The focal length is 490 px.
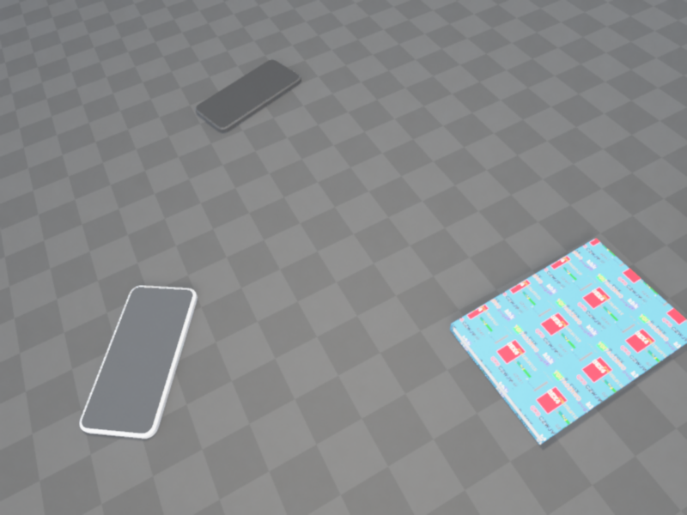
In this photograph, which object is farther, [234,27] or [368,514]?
[234,27]

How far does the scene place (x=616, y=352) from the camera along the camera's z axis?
1.389 feet

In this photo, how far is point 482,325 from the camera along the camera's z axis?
1.465ft

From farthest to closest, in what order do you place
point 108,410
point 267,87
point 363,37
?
point 363,37 > point 267,87 > point 108,410

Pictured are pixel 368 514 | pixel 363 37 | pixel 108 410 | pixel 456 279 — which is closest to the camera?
pixel 368 514

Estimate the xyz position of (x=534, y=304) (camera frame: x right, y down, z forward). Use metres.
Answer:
(0.179, 0.044, 0.454)

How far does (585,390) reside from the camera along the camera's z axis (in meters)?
0.41

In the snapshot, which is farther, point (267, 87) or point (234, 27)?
point (234, 27)

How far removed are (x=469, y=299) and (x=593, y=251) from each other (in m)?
0.13

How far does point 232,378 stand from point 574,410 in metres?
0.30

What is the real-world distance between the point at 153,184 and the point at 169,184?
0.82 inches

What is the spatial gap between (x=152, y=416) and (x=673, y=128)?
0.65m

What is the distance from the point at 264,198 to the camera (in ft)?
1.87

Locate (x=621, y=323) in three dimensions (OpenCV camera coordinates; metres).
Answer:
(0.250, 0.059, 0.437)

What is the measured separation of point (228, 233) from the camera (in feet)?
1.79

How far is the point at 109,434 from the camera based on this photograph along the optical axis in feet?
1.41

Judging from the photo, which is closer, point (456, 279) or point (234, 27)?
point (456, 279)

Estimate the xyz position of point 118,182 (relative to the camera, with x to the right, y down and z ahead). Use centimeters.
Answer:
(-27.8, -9.3, 60.2)

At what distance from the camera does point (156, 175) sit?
60.3 centimetres

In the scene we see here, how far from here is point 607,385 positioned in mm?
408

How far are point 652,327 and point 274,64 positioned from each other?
0.57 meters

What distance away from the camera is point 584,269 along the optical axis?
47.0 cm

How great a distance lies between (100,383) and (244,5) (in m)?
0.64
